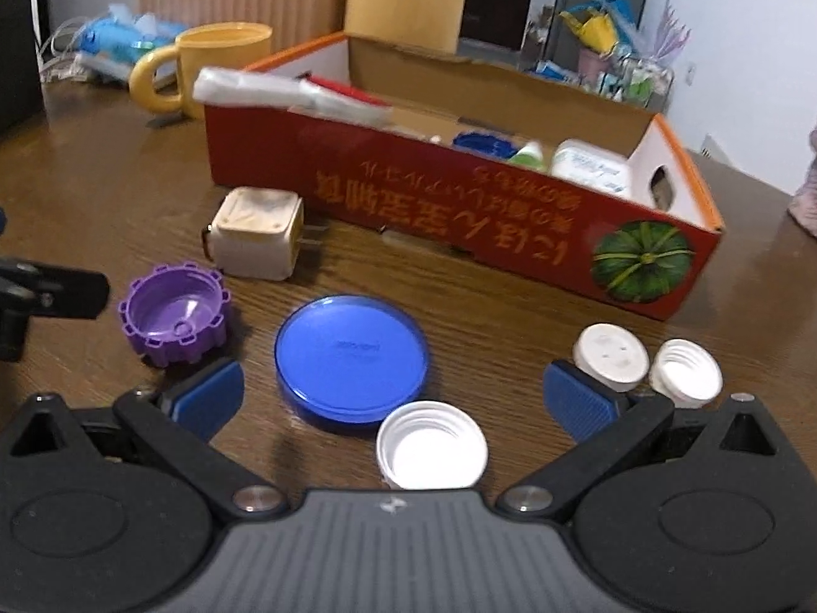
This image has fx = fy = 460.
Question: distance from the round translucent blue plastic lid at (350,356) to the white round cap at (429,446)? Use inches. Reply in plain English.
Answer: Approximately 2.0 in.

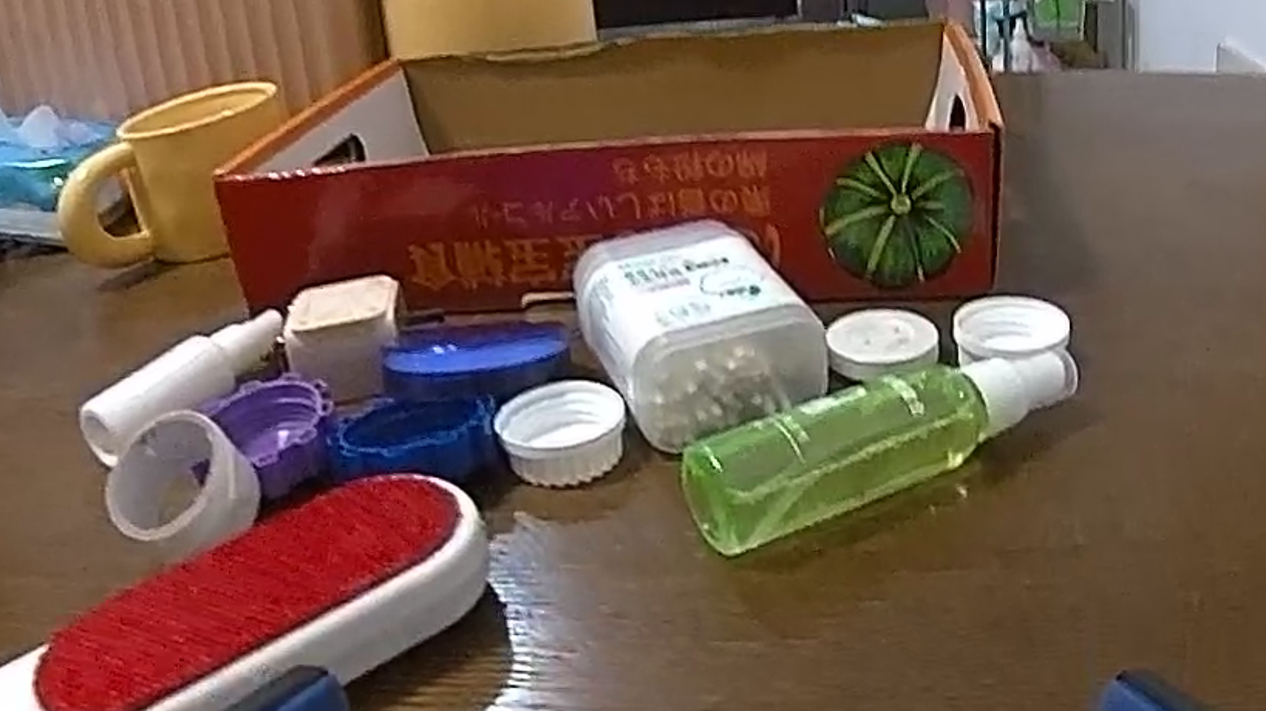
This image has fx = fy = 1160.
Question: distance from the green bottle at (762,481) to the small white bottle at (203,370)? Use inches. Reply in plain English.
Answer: Approximately 9.3 in.

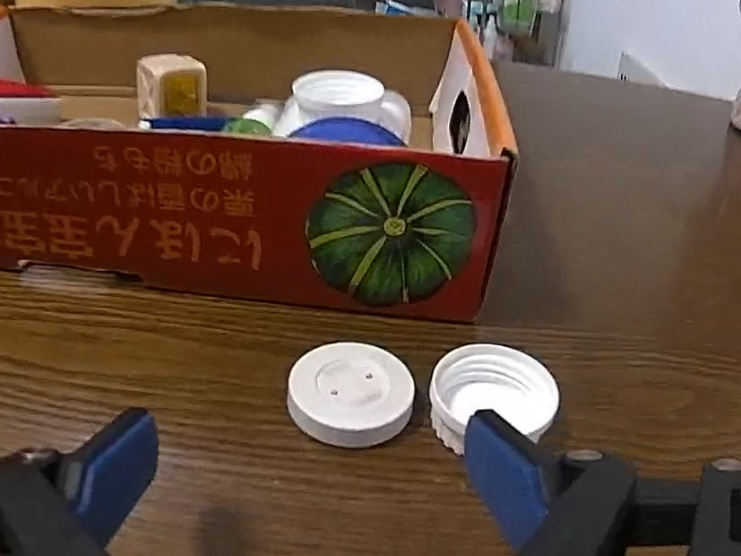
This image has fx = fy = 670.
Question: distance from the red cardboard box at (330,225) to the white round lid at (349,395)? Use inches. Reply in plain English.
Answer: Approximately 2.4 in.

